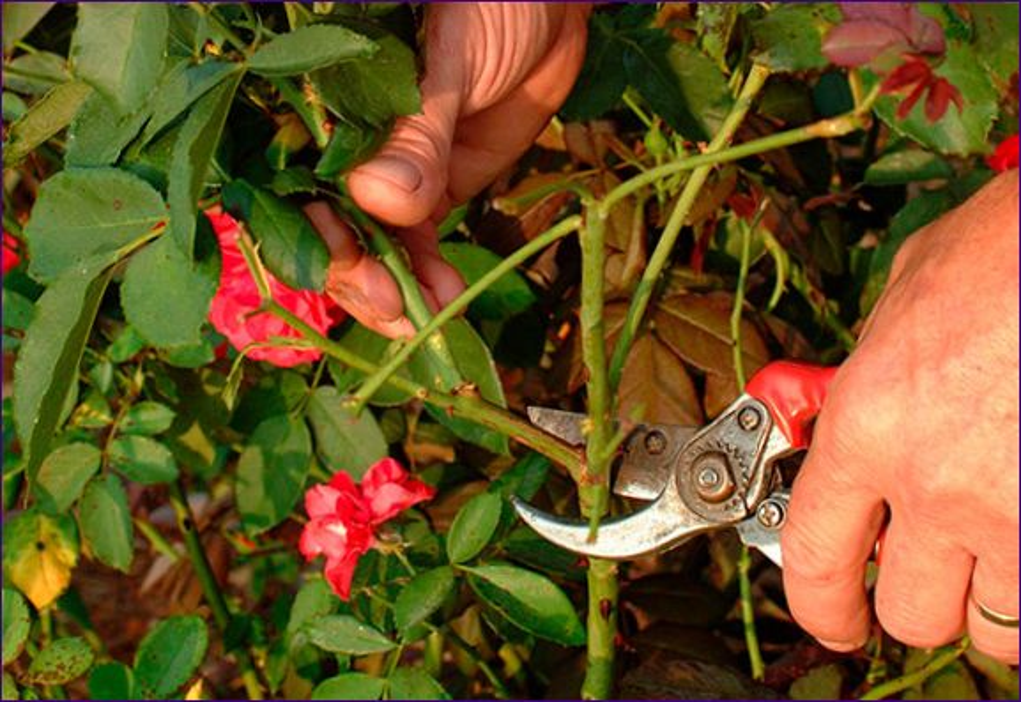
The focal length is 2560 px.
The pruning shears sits 864 mm from the camera.
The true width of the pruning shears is 58 mm.
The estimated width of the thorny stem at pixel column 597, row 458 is 8 mm.
